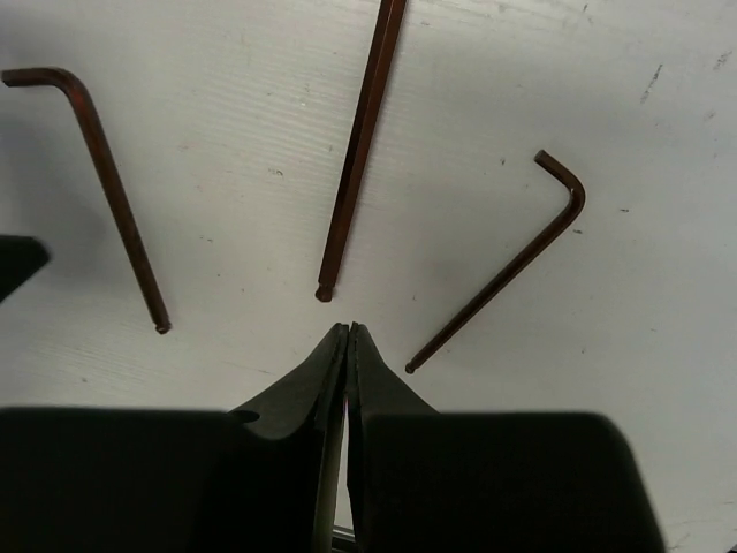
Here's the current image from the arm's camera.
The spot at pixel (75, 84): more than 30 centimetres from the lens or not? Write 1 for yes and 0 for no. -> 0
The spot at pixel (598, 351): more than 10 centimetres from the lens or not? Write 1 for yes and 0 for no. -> 1
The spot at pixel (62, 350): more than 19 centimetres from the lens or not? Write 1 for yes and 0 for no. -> 1
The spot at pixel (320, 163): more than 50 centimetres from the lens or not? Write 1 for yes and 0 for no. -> 0
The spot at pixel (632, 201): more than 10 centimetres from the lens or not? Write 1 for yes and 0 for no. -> 1
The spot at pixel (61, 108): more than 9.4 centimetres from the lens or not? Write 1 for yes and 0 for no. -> 1
